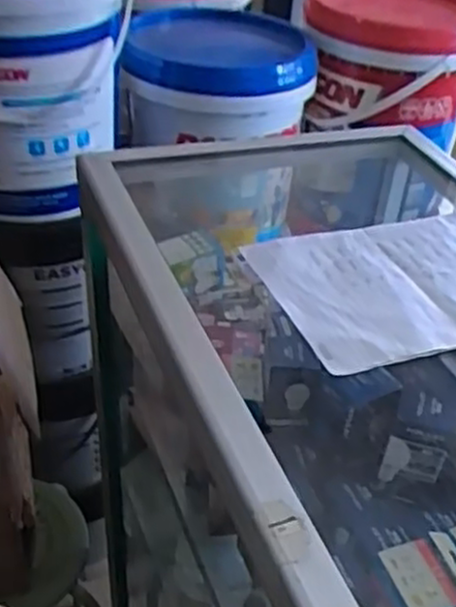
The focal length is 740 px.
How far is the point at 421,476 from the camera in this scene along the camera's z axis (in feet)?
1.999

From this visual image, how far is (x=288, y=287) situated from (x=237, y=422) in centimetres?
17.3

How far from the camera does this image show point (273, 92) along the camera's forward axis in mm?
1179

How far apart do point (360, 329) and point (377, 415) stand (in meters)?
0.084

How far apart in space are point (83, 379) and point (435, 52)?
788 millimetres

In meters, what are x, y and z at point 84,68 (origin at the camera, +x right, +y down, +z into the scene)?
(-0.182, -0.295, 1.009)

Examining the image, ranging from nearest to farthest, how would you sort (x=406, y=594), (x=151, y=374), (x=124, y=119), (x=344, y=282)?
(x=406, y=594) < (x=344, y=282) < (x=151, y=374) < (x=124, y=119)

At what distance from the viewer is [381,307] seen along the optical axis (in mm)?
608

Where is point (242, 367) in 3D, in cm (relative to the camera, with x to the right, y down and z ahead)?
(1.5, 6.5, 73.8)

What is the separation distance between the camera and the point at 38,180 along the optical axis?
3.517ft

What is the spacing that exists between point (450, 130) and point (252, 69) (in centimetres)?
44.8

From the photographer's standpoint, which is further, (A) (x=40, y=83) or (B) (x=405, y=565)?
(A) (x=40, y=83)

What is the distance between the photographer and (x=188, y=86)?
117.7 cm

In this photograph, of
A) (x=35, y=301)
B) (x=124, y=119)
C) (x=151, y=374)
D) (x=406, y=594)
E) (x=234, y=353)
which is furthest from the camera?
(x=124, y=119)

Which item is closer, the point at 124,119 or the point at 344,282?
the point at 344,282

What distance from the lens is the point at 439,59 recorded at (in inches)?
48.92

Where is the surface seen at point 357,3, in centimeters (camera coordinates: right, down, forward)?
(24.1, -54.4, 145.8)

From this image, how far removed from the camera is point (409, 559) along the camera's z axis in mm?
538

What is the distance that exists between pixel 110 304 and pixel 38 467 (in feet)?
1.527

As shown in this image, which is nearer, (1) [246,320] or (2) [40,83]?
(1) [246,320]

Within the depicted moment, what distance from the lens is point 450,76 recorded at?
1.285 meters

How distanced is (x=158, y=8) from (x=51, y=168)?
487 mm

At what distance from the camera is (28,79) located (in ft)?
3.208
